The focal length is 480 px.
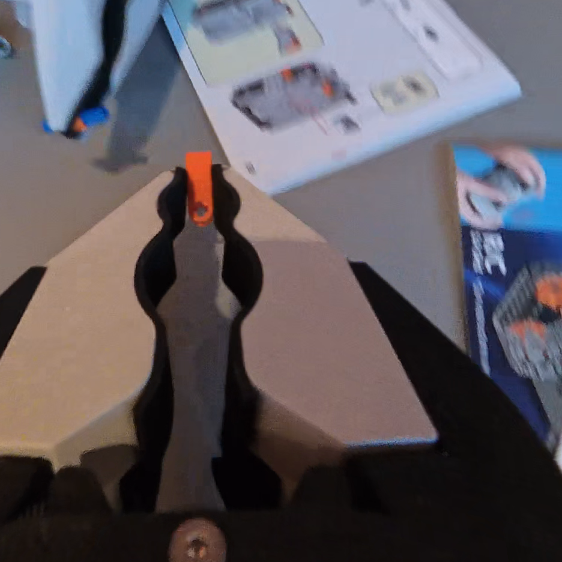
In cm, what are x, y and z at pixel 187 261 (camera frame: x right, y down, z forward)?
(-3.8, -0.9, 18.6)

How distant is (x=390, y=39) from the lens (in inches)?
8.72

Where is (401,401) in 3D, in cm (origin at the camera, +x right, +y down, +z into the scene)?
(1.6, 1.6, 7.6)

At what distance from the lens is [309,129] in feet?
0.673

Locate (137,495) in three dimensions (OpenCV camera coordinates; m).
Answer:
(-0.048, 0.067, 0.161)

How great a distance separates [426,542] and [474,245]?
0.483 feet

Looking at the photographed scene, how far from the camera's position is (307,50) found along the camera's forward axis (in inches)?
8.59

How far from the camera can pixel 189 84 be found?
0.212 metres

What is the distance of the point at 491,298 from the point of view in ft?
0.606

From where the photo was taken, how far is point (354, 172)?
0.201m

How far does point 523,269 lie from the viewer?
0.614 feet

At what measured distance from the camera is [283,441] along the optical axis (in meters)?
0.074

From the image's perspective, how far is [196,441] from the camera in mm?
167
